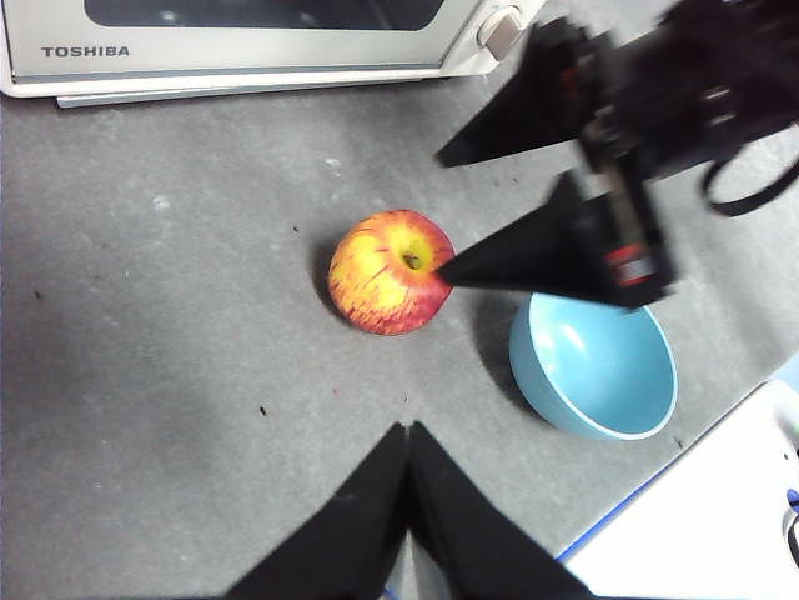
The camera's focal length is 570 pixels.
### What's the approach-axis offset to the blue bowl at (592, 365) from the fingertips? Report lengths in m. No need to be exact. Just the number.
0.27

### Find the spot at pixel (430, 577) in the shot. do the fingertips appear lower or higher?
higher

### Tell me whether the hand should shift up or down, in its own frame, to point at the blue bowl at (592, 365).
down

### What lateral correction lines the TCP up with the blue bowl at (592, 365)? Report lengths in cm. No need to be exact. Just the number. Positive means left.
-14

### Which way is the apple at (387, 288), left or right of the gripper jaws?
left

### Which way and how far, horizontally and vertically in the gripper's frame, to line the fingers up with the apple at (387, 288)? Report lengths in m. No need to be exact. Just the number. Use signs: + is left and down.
0.01, 0.03

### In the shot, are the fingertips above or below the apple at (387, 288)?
below

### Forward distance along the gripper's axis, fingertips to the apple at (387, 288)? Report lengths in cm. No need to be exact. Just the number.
19

